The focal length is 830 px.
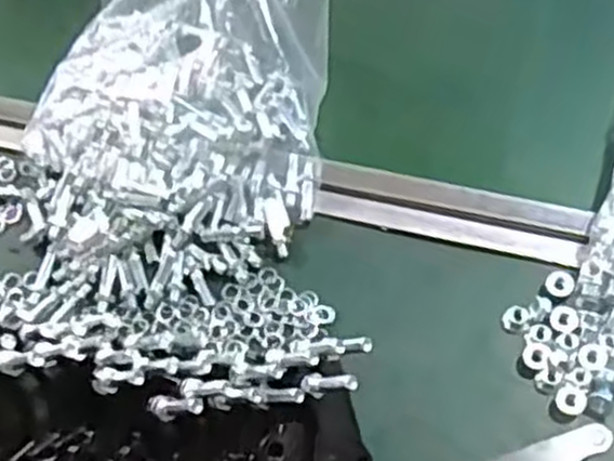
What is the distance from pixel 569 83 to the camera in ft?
1.889

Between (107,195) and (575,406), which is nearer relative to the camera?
(575,406)

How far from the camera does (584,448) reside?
15.98 inches

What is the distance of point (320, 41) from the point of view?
0.573 metres

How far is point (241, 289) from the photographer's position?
0.519 metres

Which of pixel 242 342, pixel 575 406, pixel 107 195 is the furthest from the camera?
pixel 107 195

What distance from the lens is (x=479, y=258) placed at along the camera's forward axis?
1.670 feet

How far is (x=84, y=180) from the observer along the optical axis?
55.6 cm

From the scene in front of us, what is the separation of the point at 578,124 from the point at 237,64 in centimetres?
23.4

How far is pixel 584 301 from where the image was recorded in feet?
1.565

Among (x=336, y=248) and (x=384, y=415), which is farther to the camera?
(x=336, y=248)

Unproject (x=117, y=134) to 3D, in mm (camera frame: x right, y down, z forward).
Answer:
(-122, -61, 564)

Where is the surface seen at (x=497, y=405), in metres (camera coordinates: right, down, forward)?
(0.110, 0.100, 0.464)

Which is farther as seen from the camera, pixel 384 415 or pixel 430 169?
pixel 430 169

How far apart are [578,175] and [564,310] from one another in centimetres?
11.5

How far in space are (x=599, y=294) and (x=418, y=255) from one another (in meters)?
0.113

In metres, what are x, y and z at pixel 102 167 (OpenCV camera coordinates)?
(-0.130, -0.039, 0.558)

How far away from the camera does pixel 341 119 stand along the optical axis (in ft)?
1.889

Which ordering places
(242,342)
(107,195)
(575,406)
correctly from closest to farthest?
(575,406) → (242,342) → (107,195)

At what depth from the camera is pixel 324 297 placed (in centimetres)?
51.4

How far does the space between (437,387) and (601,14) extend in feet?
0.994

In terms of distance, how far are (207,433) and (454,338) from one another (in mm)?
157

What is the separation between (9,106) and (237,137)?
0.551ft
